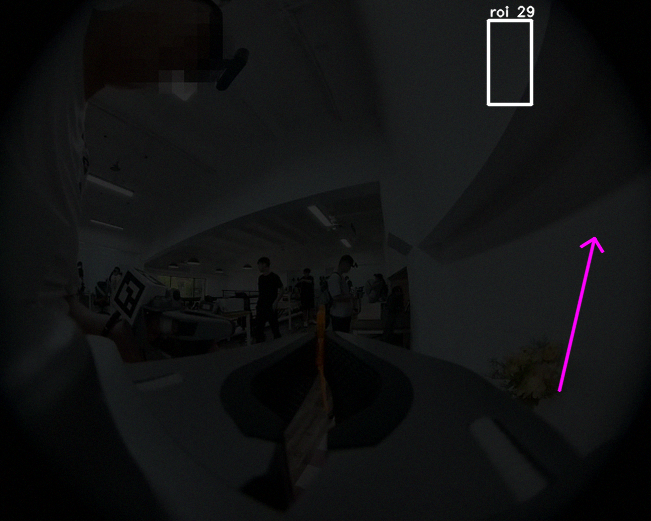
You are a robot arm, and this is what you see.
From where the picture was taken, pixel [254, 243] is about 540 cm away.
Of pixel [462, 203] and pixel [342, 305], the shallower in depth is pixel [462, 203].
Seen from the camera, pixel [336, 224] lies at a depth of 392 cm.
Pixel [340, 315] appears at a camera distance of 206 cm.
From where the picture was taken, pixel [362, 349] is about 8 cm away.
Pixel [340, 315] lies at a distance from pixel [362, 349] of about 212 cm.
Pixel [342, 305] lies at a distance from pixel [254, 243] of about 455 cm.
